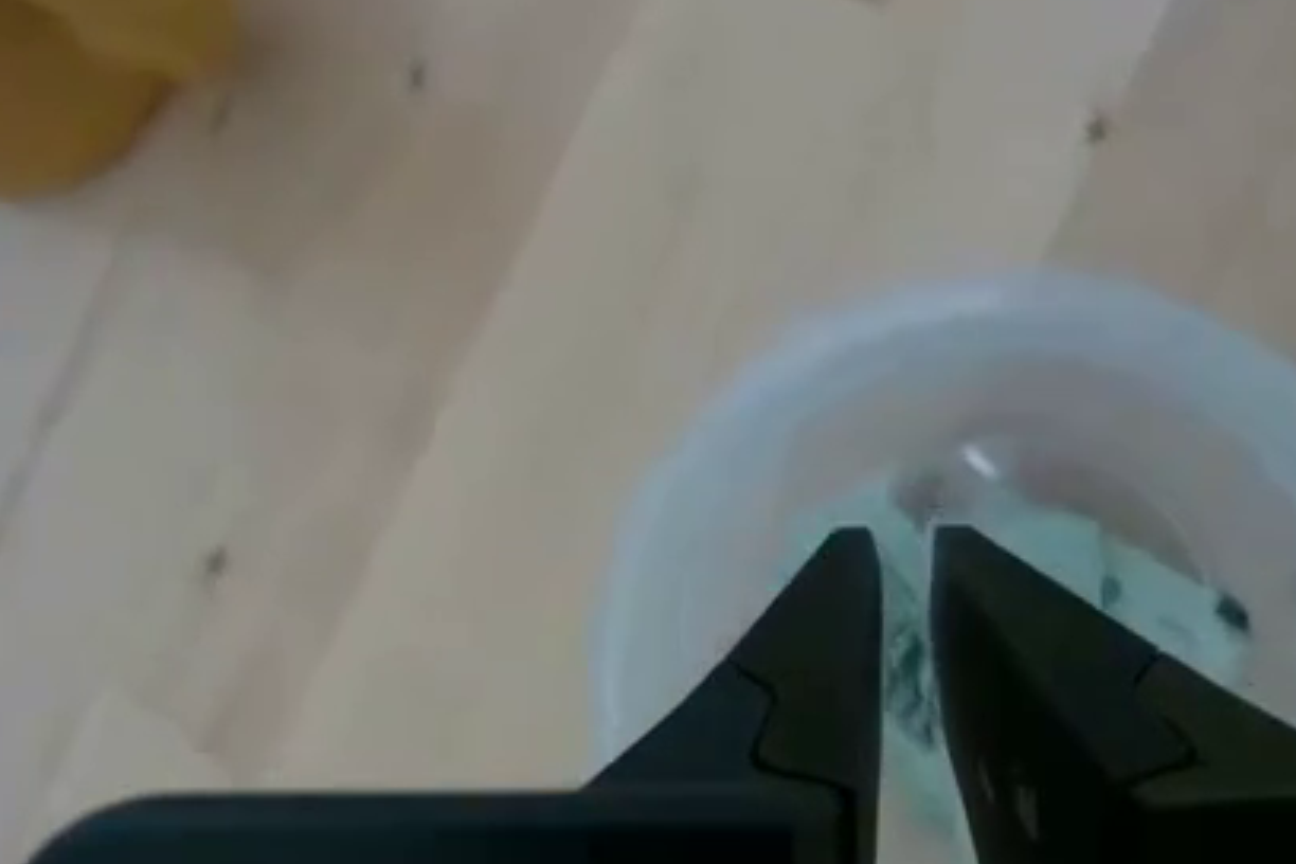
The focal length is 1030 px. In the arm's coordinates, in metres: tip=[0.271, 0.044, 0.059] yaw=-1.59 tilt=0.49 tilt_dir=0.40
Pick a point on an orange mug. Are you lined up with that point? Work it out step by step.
Orange mug: at (11, 68)
Going straight down, the gripper lands at: (946, 525)
Offset right in the image ≈ -0.171 m
Offset up in the image ≈ 0.085 m
Image right, in the arm's axes = (cos(yaw), sin(yaw)) = (cos(-1.59), sin(-1.59)) = (-0.019, -1.000)
Image up, in the arm's axes = (-sin(yaw), cos(yaw)) = (1.000, -0.019)
Move = offset right * image right + offset up * image up = -0.171 * (-0.019, -1.000) + 0.085 * (1.000, -0.019) = (0.088, 0.169) m
Target = tip + move = (0.271, 0.044) + (0.088, 0.169) = (0.359, 0.213) m
Distance to move = sqrt(0.088^2 + 0.169^2) = 0.191 m
Lined up (within 0.02 m)? 0.191 >= 0.02, so no
